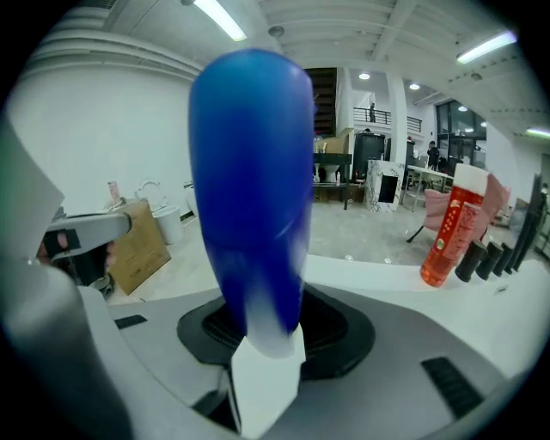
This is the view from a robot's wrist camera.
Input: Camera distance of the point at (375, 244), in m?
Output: 1.131
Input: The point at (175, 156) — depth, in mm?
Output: 1741
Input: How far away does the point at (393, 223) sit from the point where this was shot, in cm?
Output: 146.3
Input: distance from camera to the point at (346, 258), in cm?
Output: 101.1
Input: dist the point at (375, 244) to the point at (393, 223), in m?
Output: 0.737
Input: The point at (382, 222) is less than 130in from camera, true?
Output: Yes
